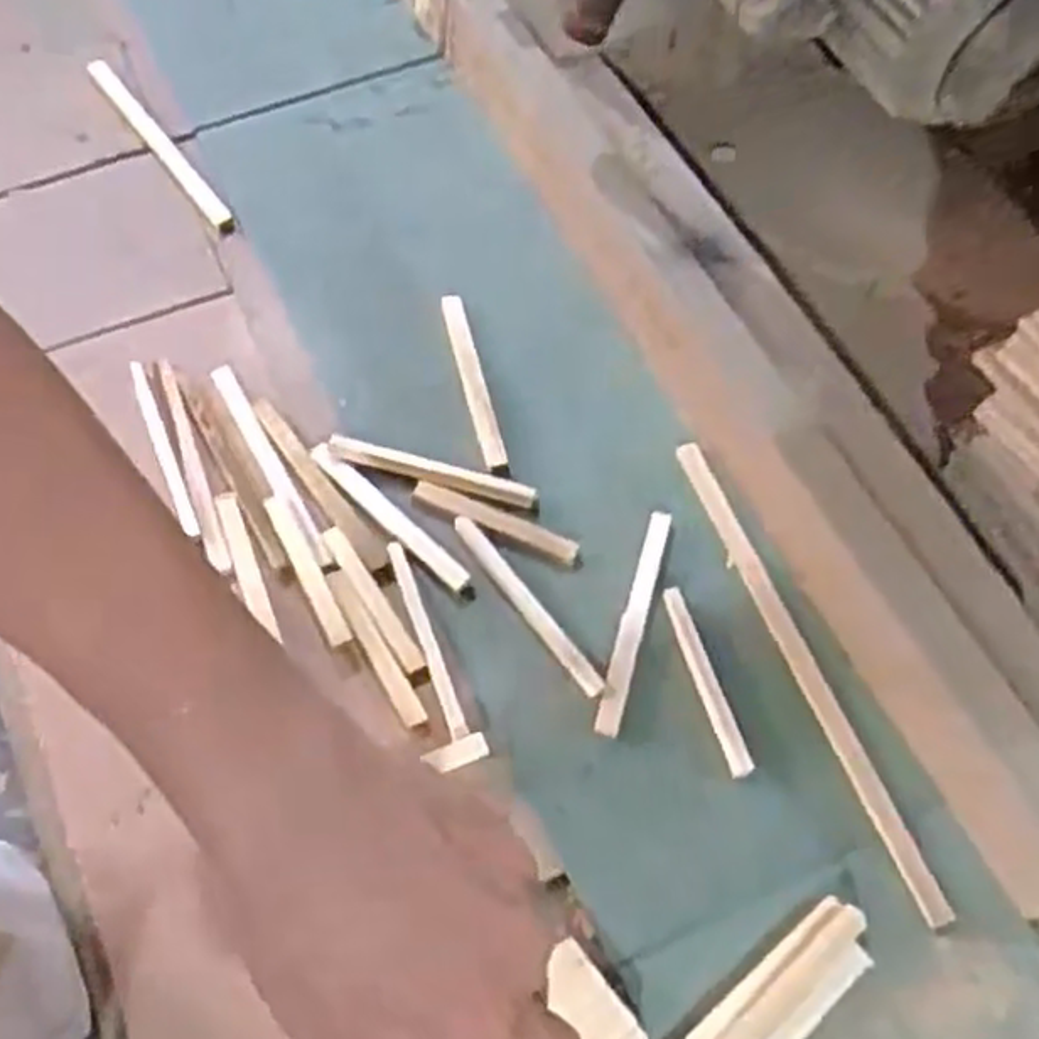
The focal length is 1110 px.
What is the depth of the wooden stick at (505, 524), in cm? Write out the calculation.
Edges: (415, 486), (577, 556)
Actual span ≈ 11.2 cm
Span in the image = sqrt((577 - 415)^2 + (556 - 486)^2) = 176 px
Distance = focal length * actual span / span in the image = 1110 * 11.2 / 176 = 70.6 cm
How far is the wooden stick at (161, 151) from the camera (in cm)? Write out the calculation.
Edges: (92, 60), (232, 233)
Actual span ≈ 17.1 cm
Span in the image = sqrt((232 - 92)^2 + (233 - 60)^2) = 223 px
Distance = focal length * actual span / span in the image = 1110 * 17.1 / 223 = 85.1 cm
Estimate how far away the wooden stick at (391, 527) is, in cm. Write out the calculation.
Edges: (313, 447), (470, 591)
Actual span ≈ 13.4 cm
Span in the image = sqrt((470 - 313)^2 + (591 - 447)^2) = 213 px
Distance = focal length * actual span / span in the image = 1110 * 13.4 / 213 = 69.8 cm
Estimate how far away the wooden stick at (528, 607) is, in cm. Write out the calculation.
Edges: (455, 518), (601, 695)
Actual span ≈ 13.9 cm
Span in the image = sqrt((601 - 455)^2 + (695 - 518)^2) = 229 px
Distance = focal length * actual span / span in the image = 1110 * 13.9 / 229 = 67.4 cm
